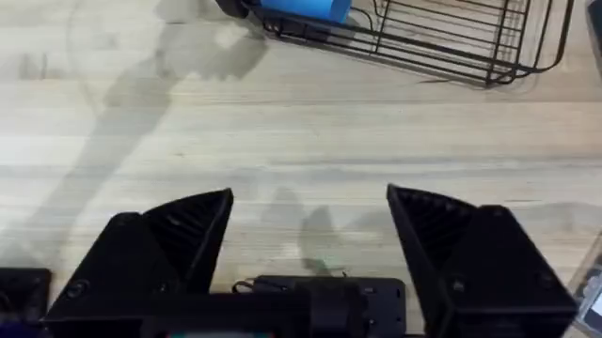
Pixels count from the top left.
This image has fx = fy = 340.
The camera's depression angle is 81 deg.
